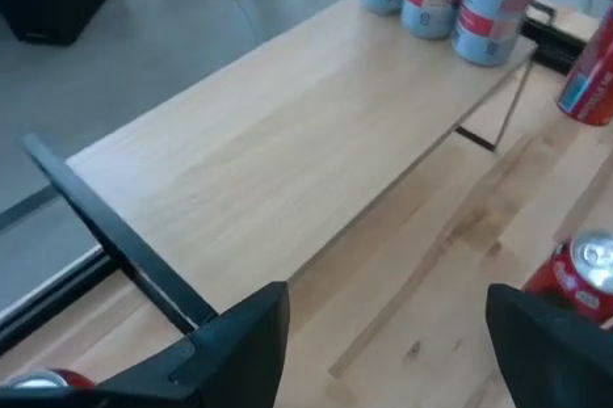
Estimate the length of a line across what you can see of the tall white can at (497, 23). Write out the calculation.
True size ≈ 5.2 cm
Endpoints: (460, 13), (518, 29)
Size in the image = √((518 − 460)² + (29 − 13)²) = 60 px
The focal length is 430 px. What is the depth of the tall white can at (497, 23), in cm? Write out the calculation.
Depth = focal length × true size / size in the image = 430 × 5.2 / 60 = 37.3 cm
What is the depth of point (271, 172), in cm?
31.5
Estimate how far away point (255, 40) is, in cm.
206.1
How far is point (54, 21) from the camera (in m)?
1.903
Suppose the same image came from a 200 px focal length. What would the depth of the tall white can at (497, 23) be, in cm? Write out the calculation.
Depth = focal length × true size / size in the image = 200 × 5.2 / 60 = 17.3 cm
